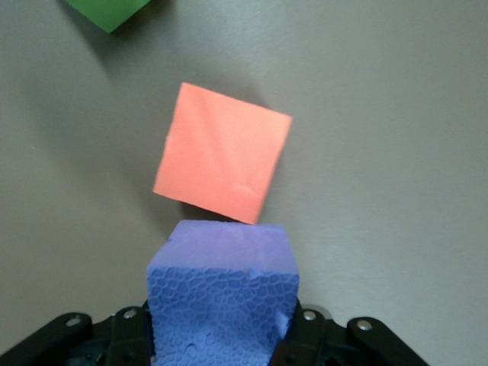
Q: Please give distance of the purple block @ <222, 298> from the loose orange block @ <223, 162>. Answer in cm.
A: around 7 cm
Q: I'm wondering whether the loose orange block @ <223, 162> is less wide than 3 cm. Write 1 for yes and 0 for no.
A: 0
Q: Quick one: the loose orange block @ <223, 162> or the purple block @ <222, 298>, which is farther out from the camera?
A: the loose orange block
